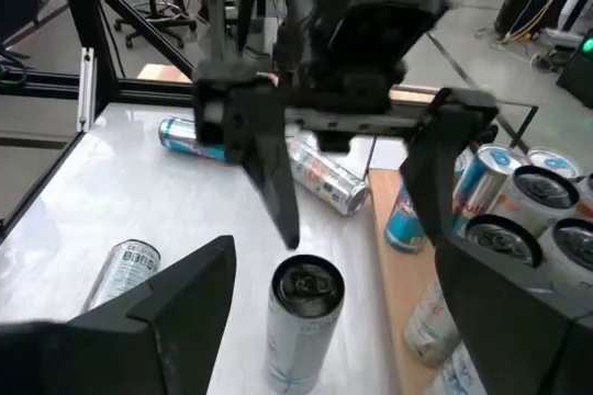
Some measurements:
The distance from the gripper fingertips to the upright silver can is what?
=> 15.0cm
